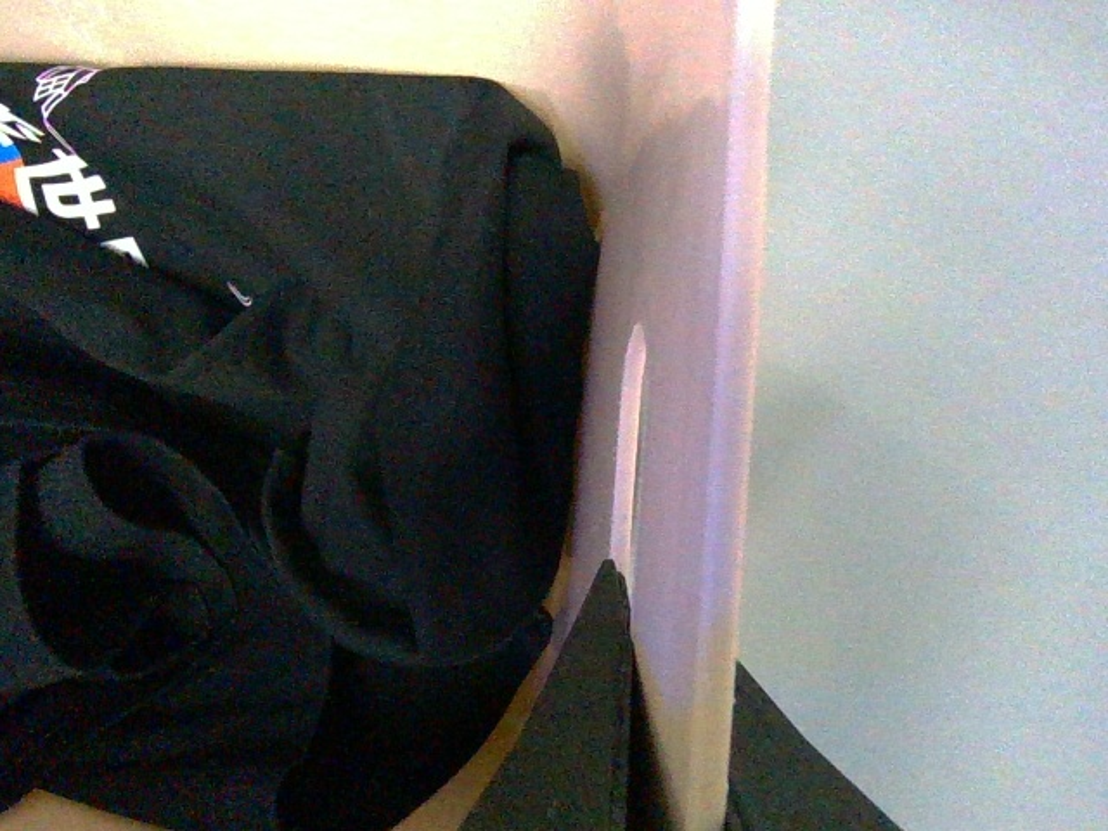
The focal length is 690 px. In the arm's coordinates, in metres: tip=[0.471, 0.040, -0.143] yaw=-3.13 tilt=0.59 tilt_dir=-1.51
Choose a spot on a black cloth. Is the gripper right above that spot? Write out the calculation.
Black cloth: pixel (333, 380)
Going straight down, the gripper lands at: (587, 508)
Gap right in the image ≈ -0.080 m
Gap up in the image ≈ 0.042 m
Image right, in the arm's axes = (cos(yaw), sin(yaw)) = (cos(-3.13), sin(-3.13)) = (-1.000, -0.012)
Image up, in the arm's axes = (-sin(yaw), cos(yaw)) = (0.012, -1.000)
Move = gap right × image right + gap up × image up = -0.080 × (-1.000, -0.012) + 0.042 × (0.012, -1.000) = (0.081, -0.041) m
Target = tip + move = (0.471, 0.040) + (0.081, -0.041) = (0.552, -0.001) m
Length of the move = √(0.081² + (-0.041)²) = 0.091 m
Lined up (within 0.02 m)? 0.091 ≥ 0.02, so no
